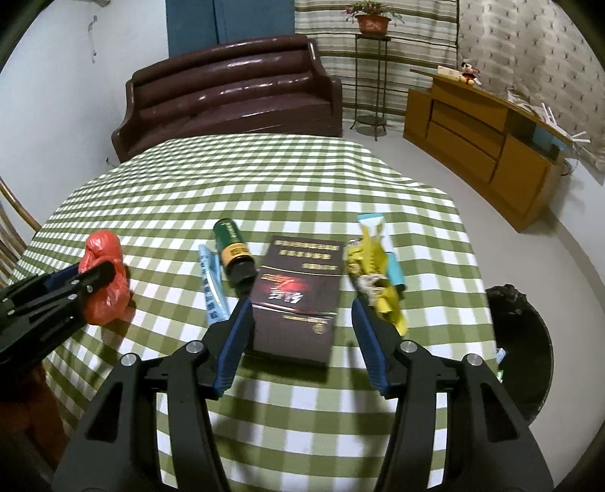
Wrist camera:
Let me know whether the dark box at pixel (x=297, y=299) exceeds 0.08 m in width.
nope
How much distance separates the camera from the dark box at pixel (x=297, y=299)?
Its depth is about 13.9 cm.
